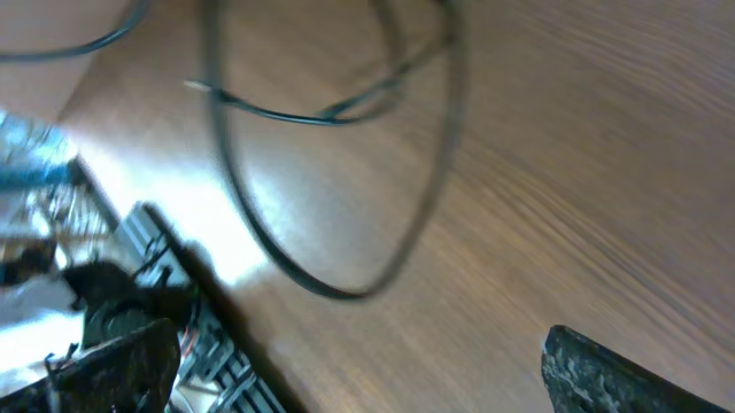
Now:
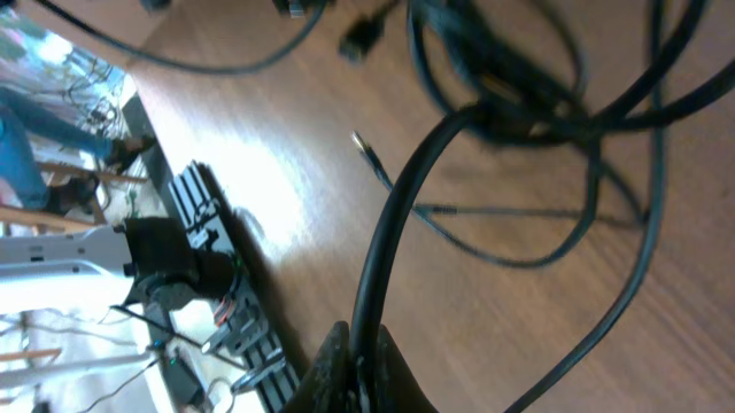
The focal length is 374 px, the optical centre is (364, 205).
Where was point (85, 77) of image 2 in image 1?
[23, 143]
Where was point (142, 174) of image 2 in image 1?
[103, 230]
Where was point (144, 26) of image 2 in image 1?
[68, 80]
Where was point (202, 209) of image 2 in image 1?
[153, 247]
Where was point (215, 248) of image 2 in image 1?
[170, 281]
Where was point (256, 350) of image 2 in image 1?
[226, 371]
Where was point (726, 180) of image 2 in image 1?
[606, 126]
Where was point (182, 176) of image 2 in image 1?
[129, 218]
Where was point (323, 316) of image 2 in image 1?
[285, 325]
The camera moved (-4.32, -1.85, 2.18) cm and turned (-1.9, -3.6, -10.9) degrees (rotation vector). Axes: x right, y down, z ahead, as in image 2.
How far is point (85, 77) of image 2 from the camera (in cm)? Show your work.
Same point in image 1: (23, 143)
Lens distortion: small
Without the rotation = (23, 143) rotated by (1.9, 3.6, 10.9) degrees = (79, 75)
Shift in x = 79 - 85 = -6 px, too small to triangulate
Depth by eye ≈ 207.6 cm
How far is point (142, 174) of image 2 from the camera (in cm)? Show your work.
Same point in image 1: (103, 230)
Lens distortion: small
Without the rotation = (103, 230) rotated by (1.9, 3.6, 10.9) degrees = (137, 171)
Shift in x = 137 - 142 = -5 px, too small to triangulate
Depth by eye ≈ 195.5 cm
